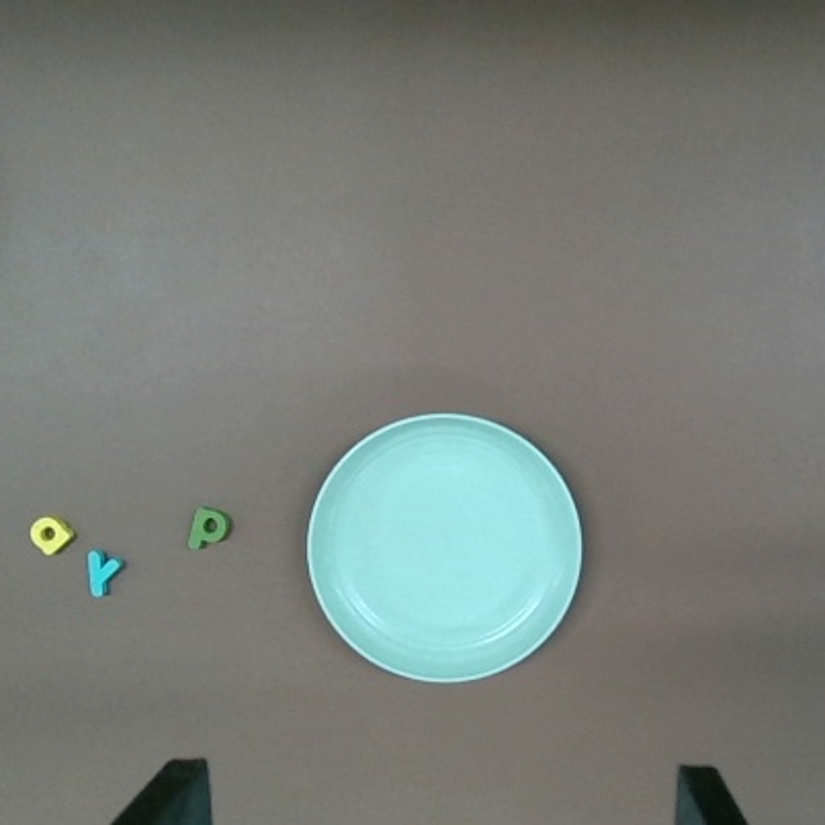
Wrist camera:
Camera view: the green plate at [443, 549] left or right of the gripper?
Left
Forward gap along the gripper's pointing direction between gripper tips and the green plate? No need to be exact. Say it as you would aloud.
Forty-three centimetres
